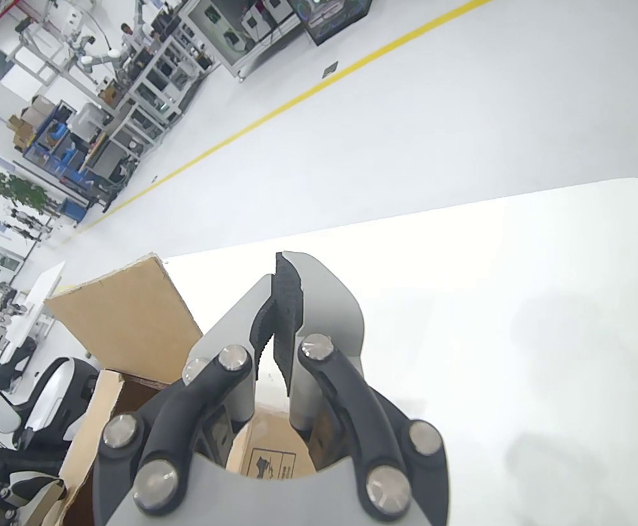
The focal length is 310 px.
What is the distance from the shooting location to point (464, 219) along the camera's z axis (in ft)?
1.184

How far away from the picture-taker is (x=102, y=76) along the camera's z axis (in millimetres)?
4694

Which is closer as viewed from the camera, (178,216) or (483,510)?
(483,510)

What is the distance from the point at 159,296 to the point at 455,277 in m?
0.286

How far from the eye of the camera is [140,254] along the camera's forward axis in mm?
2711

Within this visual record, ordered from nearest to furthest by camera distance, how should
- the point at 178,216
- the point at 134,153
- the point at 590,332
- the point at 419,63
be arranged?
the point at 590,332, the point at 419,63, the point at 178,216, the point at 134,153

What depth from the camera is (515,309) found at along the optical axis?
0.289 m

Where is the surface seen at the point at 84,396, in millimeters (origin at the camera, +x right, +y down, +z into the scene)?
(-1566, 896, 1769)

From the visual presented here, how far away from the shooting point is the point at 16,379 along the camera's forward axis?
9.799 ft

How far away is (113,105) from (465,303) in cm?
596.6

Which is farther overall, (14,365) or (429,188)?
(14,365)

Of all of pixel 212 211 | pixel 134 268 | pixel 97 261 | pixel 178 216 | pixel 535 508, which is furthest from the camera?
pixel 97 261

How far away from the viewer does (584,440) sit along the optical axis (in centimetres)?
22.0

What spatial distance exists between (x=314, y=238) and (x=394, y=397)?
0.265 meters

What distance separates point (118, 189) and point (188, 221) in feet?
10.792

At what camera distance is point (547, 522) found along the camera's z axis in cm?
20.7

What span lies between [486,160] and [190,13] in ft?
11.169

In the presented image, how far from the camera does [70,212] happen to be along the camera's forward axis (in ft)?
16.812

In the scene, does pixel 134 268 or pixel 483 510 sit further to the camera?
pixel 483 510

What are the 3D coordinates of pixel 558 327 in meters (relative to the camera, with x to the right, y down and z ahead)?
(0.196, 0.054, 0.265)

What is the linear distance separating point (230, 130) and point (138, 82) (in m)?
2.508

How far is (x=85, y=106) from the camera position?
14.755 ft

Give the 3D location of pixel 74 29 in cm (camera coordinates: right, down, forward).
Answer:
(-406.4, -395.9, 453.4)
